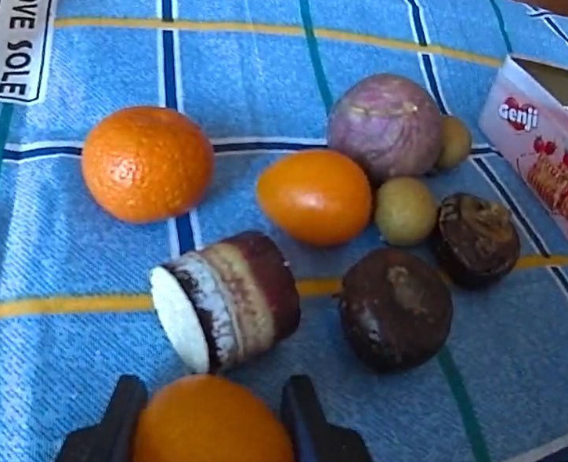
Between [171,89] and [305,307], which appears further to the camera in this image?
[171,89]

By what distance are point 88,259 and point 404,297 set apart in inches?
3.96

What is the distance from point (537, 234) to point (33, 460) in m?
0.220

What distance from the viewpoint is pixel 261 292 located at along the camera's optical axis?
4.70 inches

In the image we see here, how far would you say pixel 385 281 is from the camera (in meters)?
0.137

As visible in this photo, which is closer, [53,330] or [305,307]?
[53,330]

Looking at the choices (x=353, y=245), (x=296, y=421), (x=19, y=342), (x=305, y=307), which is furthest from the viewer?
(x=353, y=245)

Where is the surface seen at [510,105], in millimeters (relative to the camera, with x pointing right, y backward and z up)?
(127, -239, 70)

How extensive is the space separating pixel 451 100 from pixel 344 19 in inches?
3.15

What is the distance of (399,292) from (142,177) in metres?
0.086

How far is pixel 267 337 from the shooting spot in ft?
0.399

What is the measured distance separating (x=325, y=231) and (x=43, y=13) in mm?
186

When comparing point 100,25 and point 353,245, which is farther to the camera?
point 100,25

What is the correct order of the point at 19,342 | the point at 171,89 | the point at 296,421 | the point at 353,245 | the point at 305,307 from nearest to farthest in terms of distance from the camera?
the point at 296,421, the point at 19,342, the point at 305,307, the point at 353,245, the point at 171,89

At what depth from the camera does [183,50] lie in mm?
227

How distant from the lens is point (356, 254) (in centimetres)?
17.5

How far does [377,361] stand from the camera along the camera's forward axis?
132 millimetres

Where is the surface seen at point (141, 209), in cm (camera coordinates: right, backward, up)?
(-4.7, -15.3, 0.7)

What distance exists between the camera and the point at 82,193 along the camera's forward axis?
168 mm

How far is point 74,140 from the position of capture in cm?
19.1

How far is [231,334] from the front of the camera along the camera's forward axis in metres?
0.114

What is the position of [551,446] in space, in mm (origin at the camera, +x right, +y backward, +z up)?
(91, -129, -67)

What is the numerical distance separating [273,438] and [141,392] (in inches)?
1.32
